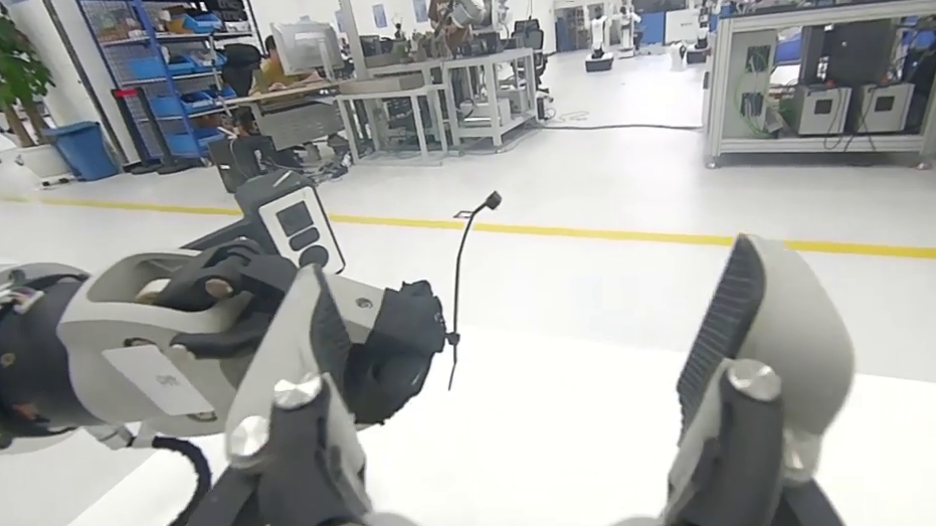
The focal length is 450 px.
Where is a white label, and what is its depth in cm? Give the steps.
Pixel: (144, 365)
Endpoints: (124, 348), (195, 413)
Apparent size = √((195 - 124)² + (413 - 348)²) = 96 px
Real size ≈ 3.5 cm
Distance from the camera = focal length · real size / apparent size = 450 · 3.5 / 96 = 16.4 cm
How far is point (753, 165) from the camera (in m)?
2.94
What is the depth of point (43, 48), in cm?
379.2
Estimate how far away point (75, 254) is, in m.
2.77
